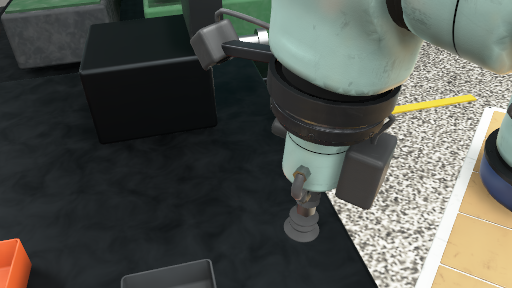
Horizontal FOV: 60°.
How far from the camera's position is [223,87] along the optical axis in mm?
1110

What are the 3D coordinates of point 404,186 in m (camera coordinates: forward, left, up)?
(2.026, -0.678, -0.194)

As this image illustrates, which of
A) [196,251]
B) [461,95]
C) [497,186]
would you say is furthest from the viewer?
[461,95]

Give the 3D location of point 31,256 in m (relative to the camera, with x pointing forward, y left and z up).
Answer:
(0.679, 0.343, -0.172)

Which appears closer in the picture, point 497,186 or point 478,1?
point 478,1

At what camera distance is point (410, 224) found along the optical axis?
6.007 feet

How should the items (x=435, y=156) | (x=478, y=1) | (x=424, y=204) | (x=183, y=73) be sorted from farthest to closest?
(x=435, y=156)
(x=424, y=204)
(x=183, y=73)
(x=478, y=1)

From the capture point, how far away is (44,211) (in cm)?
76.1

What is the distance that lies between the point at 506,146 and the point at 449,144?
1897 millimetres

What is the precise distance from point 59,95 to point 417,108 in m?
2.027

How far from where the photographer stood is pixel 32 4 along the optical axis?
5.556ft

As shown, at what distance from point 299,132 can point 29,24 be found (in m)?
1.737

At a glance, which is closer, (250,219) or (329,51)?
(329,51)

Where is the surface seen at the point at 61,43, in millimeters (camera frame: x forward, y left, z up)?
(1727, 757, 391)

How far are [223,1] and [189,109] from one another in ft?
2.900

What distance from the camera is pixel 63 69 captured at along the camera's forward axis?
1.794 metres

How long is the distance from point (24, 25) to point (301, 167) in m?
1.729

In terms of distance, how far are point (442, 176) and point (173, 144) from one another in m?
1.566

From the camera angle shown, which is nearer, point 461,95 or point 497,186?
point 497,186

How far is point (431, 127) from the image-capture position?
2.414 meters

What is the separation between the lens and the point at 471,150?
0.621 m

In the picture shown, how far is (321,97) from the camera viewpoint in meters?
0.217

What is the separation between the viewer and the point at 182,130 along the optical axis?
0.938m
